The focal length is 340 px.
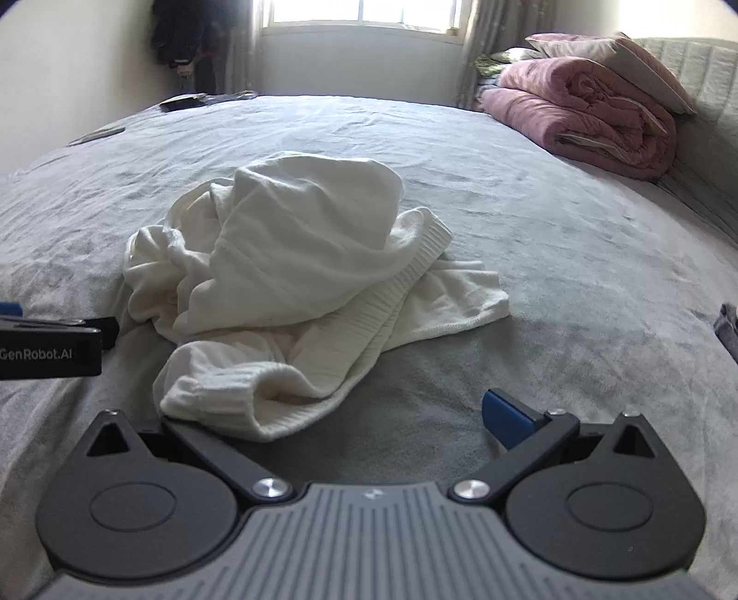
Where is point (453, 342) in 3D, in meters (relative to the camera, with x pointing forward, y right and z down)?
(0.171, 0.042, 0.018)

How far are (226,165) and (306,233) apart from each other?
13.55 inches

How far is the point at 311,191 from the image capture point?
5.19 inches

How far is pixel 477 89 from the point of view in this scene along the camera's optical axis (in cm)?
179.1

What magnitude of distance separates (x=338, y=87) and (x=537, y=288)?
2.427 metres

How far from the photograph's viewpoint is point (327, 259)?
0.135 meters

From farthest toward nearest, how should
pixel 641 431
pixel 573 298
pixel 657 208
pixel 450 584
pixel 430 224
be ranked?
1. pixel 657 208
2. pixel 573 298
3. pixel 430 224
4. pixel 641 431
5. pixel 450 584

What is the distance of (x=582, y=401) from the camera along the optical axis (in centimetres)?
15.1

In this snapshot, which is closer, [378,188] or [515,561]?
[515,561]

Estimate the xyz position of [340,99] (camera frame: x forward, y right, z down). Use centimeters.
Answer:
(113.7, -11.7, -78.7)

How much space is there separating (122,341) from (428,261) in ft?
0.562

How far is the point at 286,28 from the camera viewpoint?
1802mm

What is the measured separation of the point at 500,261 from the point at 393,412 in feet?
0.538

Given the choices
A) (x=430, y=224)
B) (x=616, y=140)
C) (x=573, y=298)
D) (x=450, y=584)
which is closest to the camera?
(x=450, y=584)

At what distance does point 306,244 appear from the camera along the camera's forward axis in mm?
128

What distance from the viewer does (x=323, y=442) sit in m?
0.126

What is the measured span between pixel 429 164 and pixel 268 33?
238.5 centimetres

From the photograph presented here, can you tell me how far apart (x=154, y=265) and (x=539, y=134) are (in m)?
0.939

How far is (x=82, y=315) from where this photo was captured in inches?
6.33

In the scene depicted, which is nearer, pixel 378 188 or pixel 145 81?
pixel 378 188

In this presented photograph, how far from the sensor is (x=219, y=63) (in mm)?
1845

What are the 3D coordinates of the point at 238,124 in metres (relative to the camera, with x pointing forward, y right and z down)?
(0.645, -0.294, -0.403)

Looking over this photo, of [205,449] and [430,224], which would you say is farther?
[430,224]
